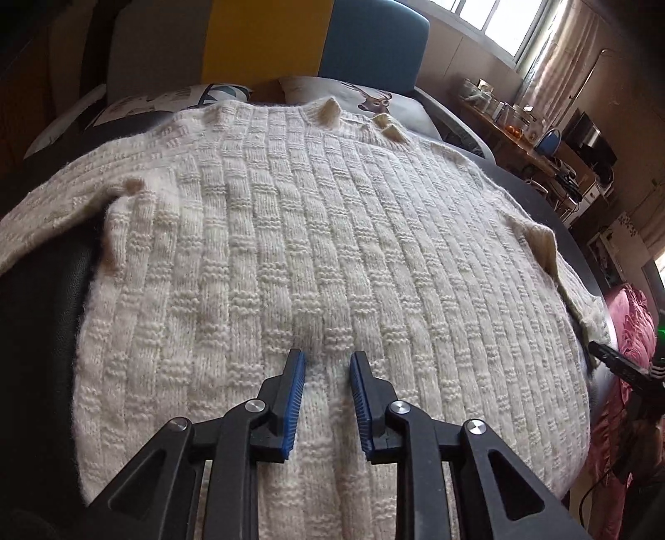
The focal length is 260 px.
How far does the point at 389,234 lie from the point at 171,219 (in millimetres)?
152

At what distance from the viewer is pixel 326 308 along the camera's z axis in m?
0.138

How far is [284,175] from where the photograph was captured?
0.193m

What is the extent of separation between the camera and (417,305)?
0.508ft

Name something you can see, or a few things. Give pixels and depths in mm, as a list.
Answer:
- cream knitted sweater (333, 249): 161 mm

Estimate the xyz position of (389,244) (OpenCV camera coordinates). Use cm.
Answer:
(4.6, -3.3, 17.9)

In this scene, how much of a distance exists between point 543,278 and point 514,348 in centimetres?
14.7

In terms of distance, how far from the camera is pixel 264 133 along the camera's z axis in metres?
0.221

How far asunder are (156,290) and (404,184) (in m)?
0.232

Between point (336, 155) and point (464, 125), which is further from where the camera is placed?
point (464, 125)

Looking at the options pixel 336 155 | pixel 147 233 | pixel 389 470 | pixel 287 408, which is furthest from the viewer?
pixel 336 155

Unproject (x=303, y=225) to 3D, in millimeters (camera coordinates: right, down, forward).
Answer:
(-15, -43, 165)

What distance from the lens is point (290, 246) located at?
0.153 meters

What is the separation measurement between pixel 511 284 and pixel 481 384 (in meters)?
0.124

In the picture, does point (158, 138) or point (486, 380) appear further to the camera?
point (158, 138)

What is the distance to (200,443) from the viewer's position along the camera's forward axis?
6.1 cm

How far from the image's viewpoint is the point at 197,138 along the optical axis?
0.641 ft

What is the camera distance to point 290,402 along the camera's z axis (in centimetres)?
8.2
